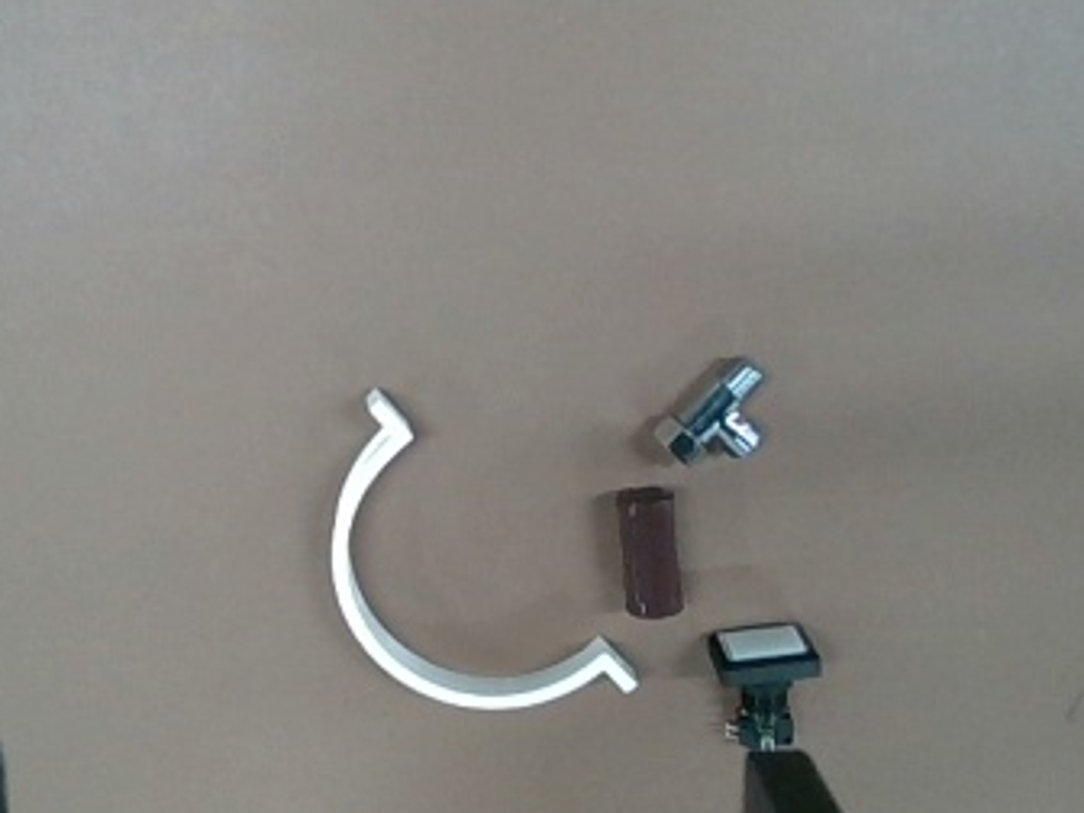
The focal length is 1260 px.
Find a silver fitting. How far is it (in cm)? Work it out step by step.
Location: (711, 421)
Endpoints: (699, 395), (752, 451)
Size in pixels = √((752 - 699)² + (451 - 395)²) = 77 px
Actual size ≈ 4.0 cm
Depth = focal length · actual size / size in pixels = 1260 · 4.0 / 77 = 65.5 cm
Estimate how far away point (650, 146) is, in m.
0.614
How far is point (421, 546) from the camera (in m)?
0.642
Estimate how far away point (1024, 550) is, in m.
0.653
